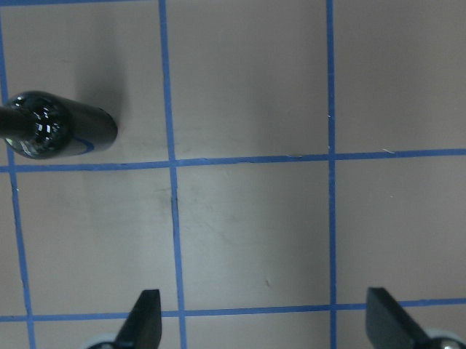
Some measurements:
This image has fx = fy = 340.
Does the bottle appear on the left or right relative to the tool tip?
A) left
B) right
A)
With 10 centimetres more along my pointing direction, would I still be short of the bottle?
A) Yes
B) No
A)
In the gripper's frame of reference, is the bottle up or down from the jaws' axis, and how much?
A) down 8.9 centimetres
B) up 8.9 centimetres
B)
